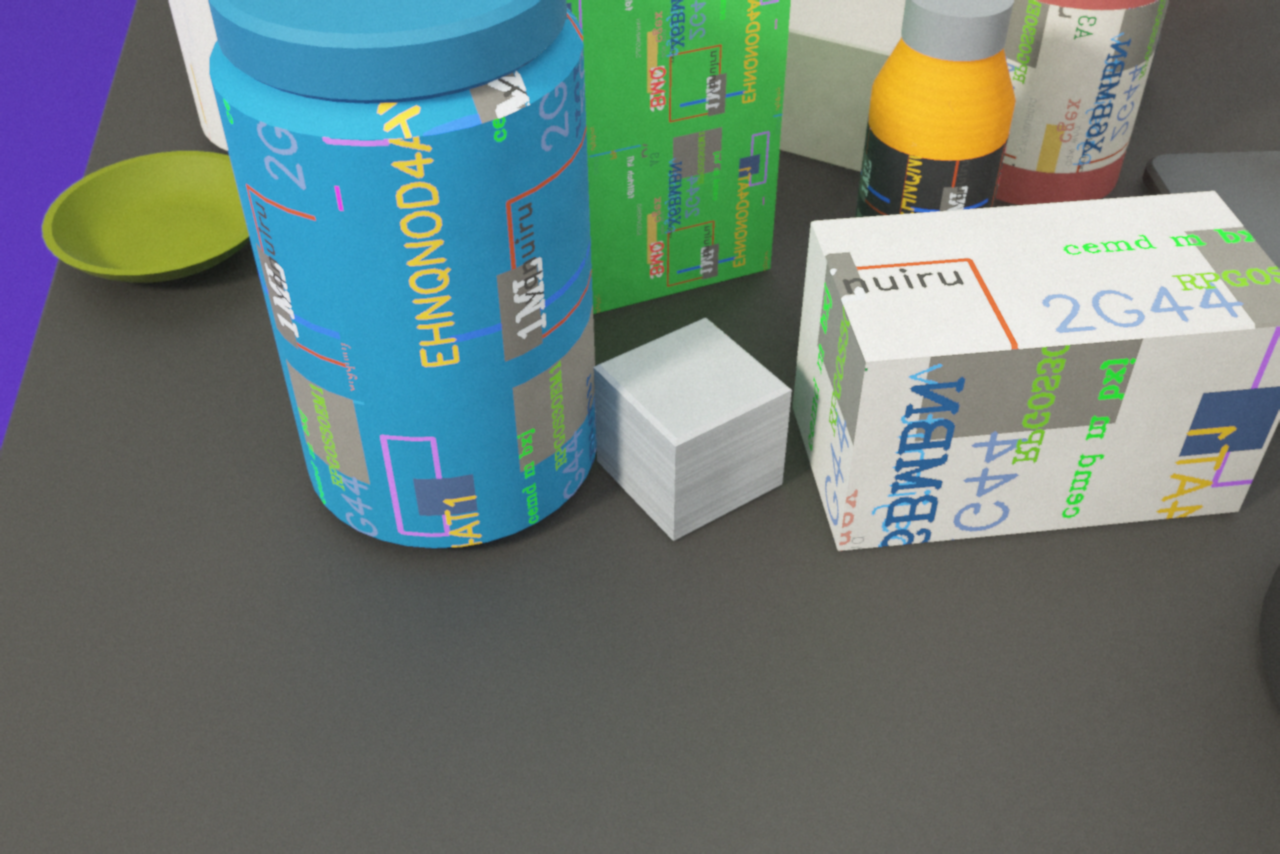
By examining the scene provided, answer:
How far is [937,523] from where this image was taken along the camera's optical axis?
0.346 m

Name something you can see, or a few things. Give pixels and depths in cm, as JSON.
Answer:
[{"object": "bowl", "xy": [149, 218], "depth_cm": 46.0}, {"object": "block", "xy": [691, 426], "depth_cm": 33.0}]

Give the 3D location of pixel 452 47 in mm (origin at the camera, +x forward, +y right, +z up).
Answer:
(254, -37, 74)

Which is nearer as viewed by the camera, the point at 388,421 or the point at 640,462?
the point at 388,421

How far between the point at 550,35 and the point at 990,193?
177 mm

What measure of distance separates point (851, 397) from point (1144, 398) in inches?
2.90

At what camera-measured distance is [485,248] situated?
0.931ft

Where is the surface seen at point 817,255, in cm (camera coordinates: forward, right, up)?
(34.2, 4.7, 4.5)

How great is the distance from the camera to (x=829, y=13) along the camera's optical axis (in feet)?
1.559

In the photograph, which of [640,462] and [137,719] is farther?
[640,462]

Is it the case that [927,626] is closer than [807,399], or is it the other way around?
[927,626]

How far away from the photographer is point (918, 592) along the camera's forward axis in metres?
0.338

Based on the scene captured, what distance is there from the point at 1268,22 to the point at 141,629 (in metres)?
0.530

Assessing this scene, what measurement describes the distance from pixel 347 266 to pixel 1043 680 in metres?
0.192

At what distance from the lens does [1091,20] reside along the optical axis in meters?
0.421

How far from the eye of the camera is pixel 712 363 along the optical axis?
348mm

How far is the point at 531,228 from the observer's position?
0.949ft

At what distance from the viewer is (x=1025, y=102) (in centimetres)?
44.6
